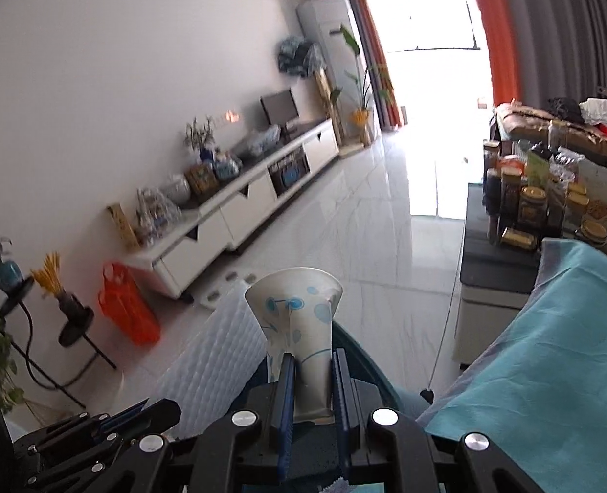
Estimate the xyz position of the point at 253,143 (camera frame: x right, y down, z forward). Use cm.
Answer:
(-37.1, -77.4, 212.7)

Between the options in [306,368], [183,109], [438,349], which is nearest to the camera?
[306,368]

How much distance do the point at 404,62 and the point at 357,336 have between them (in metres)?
3.38

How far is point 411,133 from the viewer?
3087mm

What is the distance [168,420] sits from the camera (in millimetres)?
155

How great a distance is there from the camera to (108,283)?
49.19 inches

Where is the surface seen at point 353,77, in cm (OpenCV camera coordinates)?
(50.3, -181.5, 280.0)

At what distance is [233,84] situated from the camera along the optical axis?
210.7cm

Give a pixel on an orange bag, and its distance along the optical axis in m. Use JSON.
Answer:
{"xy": [128, 311], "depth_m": 1.232}

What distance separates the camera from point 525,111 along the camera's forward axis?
185.2 cm

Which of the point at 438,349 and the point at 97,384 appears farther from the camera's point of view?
the point at 97,384

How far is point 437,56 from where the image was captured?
2765 mm

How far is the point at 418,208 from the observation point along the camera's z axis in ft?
5.78

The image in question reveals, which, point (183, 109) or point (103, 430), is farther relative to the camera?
point (183, 109)

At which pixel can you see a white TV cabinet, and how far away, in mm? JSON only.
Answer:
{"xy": [239, 208], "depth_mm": 1773}

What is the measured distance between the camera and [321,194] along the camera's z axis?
7.374 ft

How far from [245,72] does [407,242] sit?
1910mm

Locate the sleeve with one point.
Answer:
[215,366]

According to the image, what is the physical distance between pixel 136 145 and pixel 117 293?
2.901 feet

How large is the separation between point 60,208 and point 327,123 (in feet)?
7.47

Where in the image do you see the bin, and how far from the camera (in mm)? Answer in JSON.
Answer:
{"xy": [357, 355], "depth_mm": 251}
